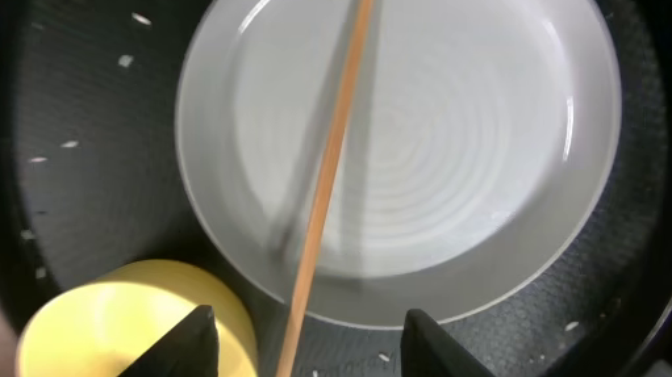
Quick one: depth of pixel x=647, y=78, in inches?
approx. 7.6 inches

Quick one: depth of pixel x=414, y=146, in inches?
approx. 8.1 inches

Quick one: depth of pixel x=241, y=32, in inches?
approx. 7.3 inches

